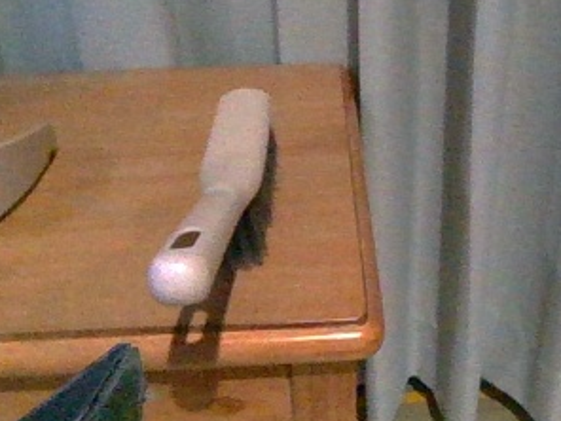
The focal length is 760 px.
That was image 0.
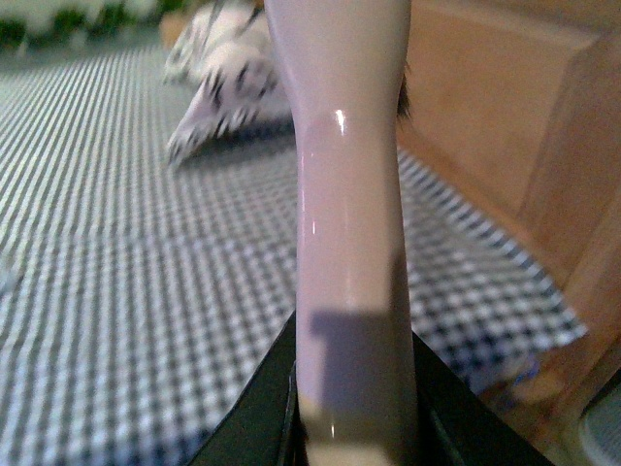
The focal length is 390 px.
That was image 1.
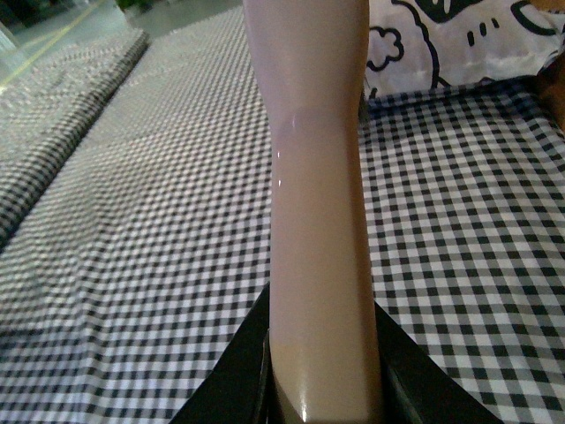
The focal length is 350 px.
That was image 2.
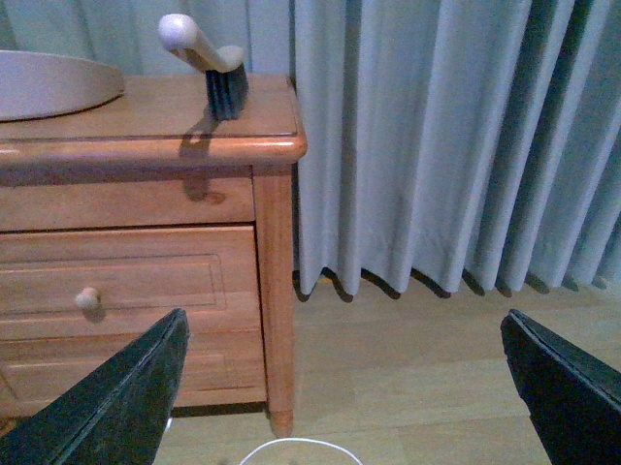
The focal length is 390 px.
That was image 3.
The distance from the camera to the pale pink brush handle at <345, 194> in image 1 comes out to eight centimetres.
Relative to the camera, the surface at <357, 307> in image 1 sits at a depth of seven centimetres.
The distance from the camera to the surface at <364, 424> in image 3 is sixty-seven centimetres.
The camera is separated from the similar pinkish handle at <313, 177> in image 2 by nine centimetres.
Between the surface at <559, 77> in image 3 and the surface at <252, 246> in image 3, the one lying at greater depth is the surface at <559, 77> in image 3.
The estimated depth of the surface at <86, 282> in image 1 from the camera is fifty-two centimetres.
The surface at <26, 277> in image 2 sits sixty-four centimetres from the camera.
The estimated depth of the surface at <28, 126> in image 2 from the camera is ninety-nine centimetres.
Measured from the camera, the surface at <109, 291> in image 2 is fifty-five centimetres away.
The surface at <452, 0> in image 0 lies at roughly seventy-four centimetres from the camera.
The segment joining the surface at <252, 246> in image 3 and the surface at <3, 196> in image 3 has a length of twenty-five centimetres.
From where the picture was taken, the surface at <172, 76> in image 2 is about one hundred nine centimetres away.
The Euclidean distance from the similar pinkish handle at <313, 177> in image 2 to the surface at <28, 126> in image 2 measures one hundred eighteen centimetres.
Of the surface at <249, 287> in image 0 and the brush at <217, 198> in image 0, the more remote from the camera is the surface at <249, 287> in image 0.
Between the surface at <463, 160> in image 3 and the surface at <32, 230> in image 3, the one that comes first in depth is the surface at <32, 230> in image 3.
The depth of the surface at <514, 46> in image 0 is seventy-six centimetres.
